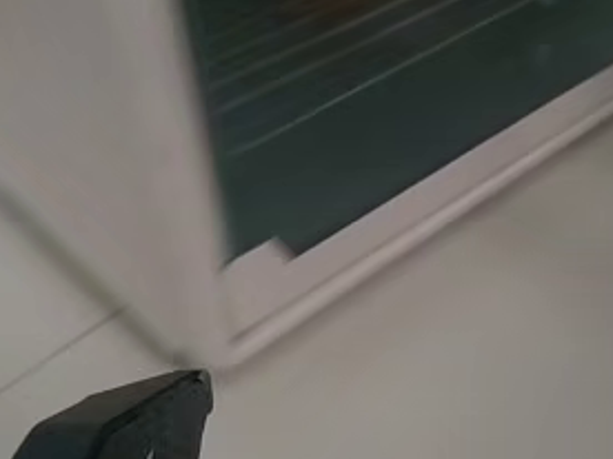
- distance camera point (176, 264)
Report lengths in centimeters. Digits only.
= 26.4
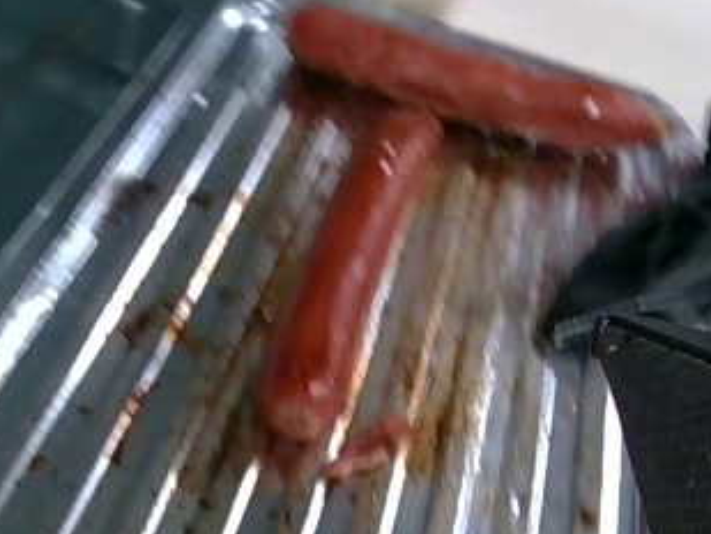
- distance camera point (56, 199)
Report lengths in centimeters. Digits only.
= 21.0
